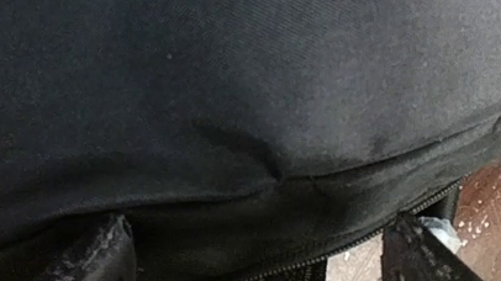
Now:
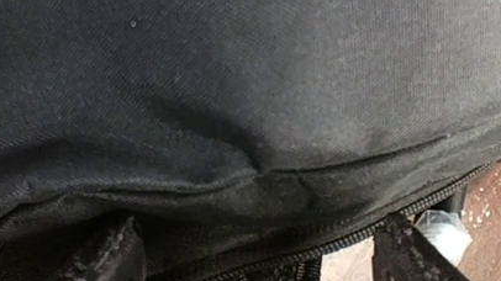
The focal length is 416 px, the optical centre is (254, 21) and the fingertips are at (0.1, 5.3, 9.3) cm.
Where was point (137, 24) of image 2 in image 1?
[173, 56]
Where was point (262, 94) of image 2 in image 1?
[279, 110]
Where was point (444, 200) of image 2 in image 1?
[437, 204]
